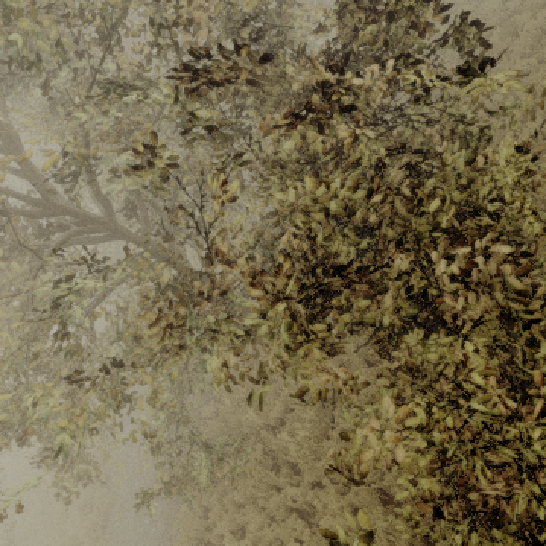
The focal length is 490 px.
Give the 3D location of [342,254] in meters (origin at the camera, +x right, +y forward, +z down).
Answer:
(0.58, 4.19, -0.14)

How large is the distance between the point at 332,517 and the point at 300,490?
1321 mm

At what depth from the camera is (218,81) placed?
11.8 feet

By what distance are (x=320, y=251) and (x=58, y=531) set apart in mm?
15578

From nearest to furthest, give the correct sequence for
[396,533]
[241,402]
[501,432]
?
[501,432], [396,533], [241,402]

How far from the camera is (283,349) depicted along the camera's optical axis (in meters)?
3.35

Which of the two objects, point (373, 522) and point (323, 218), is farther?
point (373, 522)

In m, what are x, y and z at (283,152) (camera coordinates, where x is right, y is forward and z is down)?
(0.10, 5.35, -1.29)

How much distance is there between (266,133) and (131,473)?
13941mm

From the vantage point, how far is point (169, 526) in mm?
11677

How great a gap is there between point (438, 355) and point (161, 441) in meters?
6.90

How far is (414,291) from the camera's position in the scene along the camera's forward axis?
3.31m

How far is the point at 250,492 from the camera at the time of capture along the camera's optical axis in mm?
9618

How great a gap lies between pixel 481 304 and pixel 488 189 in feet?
3.59

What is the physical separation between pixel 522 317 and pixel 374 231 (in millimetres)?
1887

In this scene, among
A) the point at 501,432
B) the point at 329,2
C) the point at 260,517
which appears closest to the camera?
the point at 501,432

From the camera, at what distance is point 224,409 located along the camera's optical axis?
12497 millimetres

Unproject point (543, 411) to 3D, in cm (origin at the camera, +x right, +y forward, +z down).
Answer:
(145, 265, 75)

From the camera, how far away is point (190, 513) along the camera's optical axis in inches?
419

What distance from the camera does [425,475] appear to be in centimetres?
339

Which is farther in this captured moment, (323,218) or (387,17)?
(387,17)

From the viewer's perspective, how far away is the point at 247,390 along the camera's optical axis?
12.2 meters

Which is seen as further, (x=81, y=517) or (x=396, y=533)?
(x=81, y=517)
